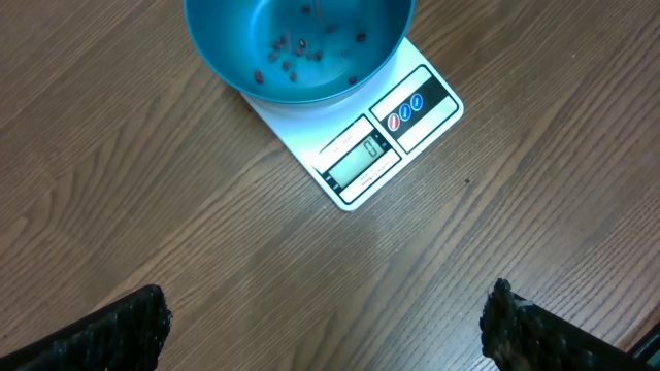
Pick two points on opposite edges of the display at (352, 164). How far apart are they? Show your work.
Real span ≈ 5.2 cm
Edge pixels: (335, 180), (377, 143)
Span in the image = √((377 − 335)² + (180 − 143)²) = 56 px
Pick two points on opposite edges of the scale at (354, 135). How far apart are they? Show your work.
Real span ≈ 15.3 cm
Edge pixels: (296, 156), (419, 50)
Span in the image = √((419 − 296)² + (156 − 50)²) = 162 px
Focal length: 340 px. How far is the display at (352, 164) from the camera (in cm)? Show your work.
Depth = focal length × real span ÷ span in the image = 340 × 5.2 ÷ 56 = 31.6 cm
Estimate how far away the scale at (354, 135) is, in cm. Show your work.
Depth = focal length × real span ÷ span in the image = 340 × 15.3 ÷ 162 = 32.1 cm
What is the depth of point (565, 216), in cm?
31.5
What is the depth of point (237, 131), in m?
0.34
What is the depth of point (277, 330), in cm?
32.0
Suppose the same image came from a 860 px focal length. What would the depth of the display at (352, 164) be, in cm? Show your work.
Depth = focal length × real span ÷ span in the image = 860 × 5.2 ÷ 56 = 79.9 cm
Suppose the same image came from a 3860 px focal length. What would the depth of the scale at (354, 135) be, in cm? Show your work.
Depth = focal length × real span ÷ span in the image = 3860 × 15.3 ÷ 162 = 364.6 cm
